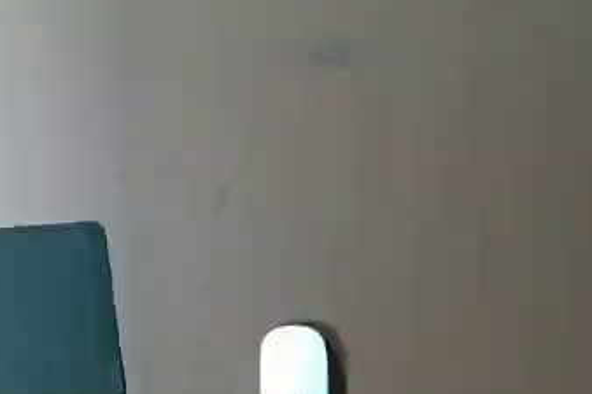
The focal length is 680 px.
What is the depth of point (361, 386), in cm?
59.4
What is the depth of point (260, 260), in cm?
57.6
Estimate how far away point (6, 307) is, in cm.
59.2
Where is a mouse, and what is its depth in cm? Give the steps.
Location: (296, 382)
Edges: (260, 387), (328, 387)
Apparent size = 328 - 260 = 68 px
Real size ≈ 5.8 cm
Distance from the camera = focal length * real size / apparent size = 680 * 5.8 / 68 = 58.0 cm
